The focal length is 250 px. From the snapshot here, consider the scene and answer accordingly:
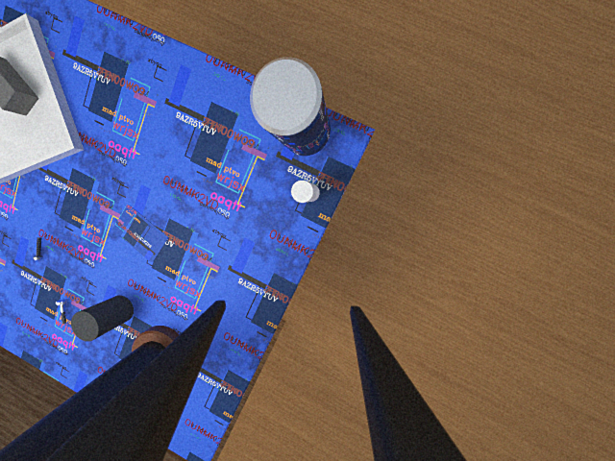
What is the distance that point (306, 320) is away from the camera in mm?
1275

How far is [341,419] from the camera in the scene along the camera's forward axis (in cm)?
131.6

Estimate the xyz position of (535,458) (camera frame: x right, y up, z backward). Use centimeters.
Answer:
(108.4, -108.4, -118.4)

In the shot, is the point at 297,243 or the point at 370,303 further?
the point at 370,303

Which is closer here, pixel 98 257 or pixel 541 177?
pixel 98 257

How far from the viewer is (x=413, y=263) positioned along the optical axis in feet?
3.793

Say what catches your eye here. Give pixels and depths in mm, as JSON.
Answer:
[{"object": "card", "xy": [139, 233], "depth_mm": 398}, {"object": "bolt", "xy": [62, 309], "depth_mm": 432}, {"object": "can", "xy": [291, 105], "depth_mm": 219}, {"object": "tray", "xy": [49, 113], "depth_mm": 393}, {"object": "block", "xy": [14, 90], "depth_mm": 363}, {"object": "cylinder", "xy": [305, 191], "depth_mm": 280}]

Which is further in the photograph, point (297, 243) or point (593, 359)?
point (593, 359)

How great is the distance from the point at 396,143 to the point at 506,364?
1.133 m

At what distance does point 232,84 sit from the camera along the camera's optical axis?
34.6cm

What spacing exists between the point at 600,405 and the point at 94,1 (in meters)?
3.037

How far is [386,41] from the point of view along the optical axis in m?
1.056

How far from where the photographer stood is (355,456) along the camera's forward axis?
1332mm

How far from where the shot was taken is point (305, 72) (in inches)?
8.41

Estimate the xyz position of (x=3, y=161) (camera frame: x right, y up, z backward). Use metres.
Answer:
(-0.510, 0.115, -0.418)

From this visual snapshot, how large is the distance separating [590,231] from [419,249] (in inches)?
26.37

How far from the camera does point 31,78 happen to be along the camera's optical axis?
39.0 centimetres

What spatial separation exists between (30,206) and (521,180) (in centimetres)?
151.2
